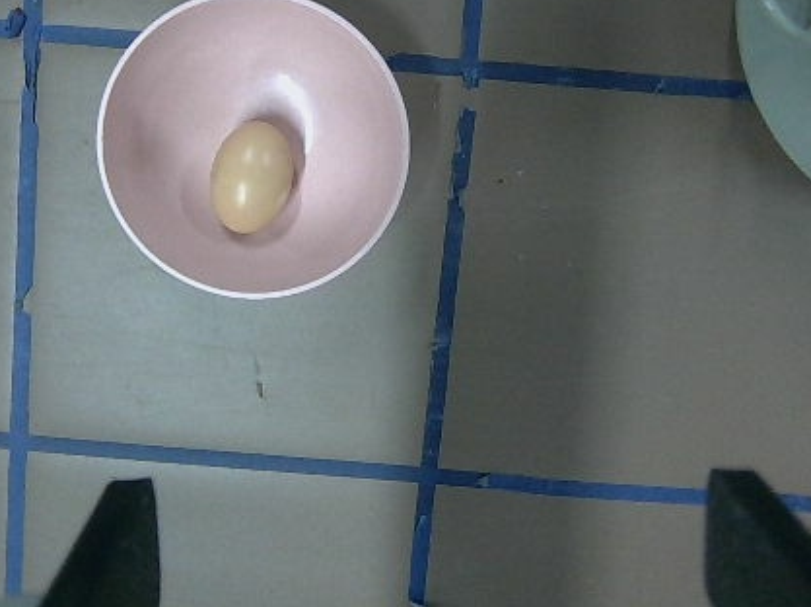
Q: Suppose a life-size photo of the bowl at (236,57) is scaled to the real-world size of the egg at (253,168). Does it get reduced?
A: Yes
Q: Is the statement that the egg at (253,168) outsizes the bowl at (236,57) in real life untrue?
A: Yes
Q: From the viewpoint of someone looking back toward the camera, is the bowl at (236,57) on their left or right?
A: Right
